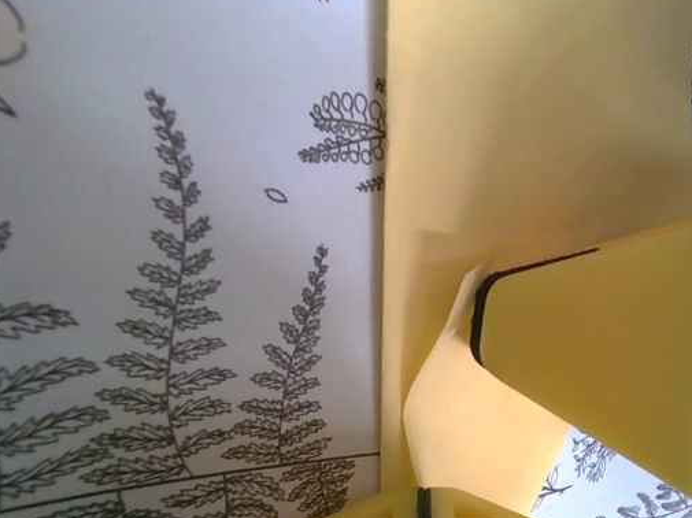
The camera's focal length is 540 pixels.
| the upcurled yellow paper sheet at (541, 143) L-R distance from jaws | 2.2 cm to the right |
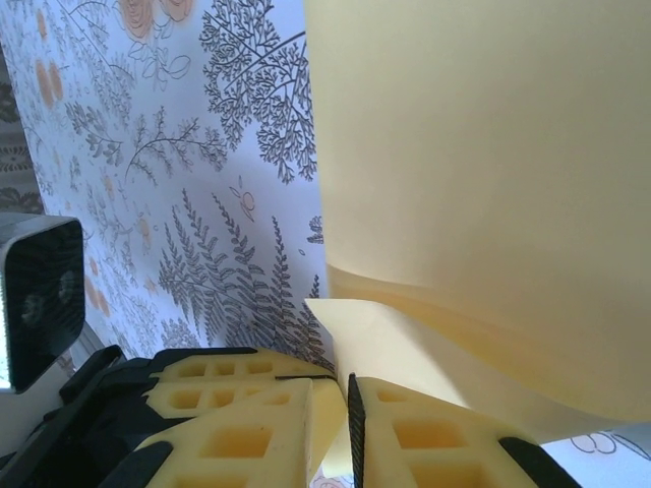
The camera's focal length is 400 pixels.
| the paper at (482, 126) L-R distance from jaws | 3.2 cm to the right |
